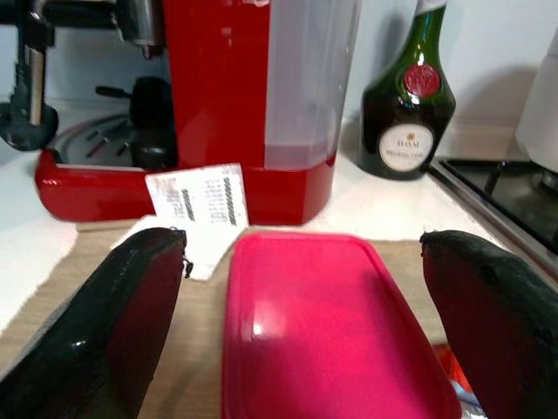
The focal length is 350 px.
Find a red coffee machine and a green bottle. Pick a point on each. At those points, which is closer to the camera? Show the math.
Red coffee machine: pixel (235, 97), depth: about 22.2 cm
Green bottle: pixel (409, 97), depth: about 33.5 cm
Comparison: 22.2 < 33.5
Answer: red coffee machine
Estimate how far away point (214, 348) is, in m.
0.173
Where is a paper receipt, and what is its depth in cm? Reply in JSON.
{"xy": [196, 205], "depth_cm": 24.5}
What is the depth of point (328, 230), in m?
0.296
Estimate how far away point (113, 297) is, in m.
0.063
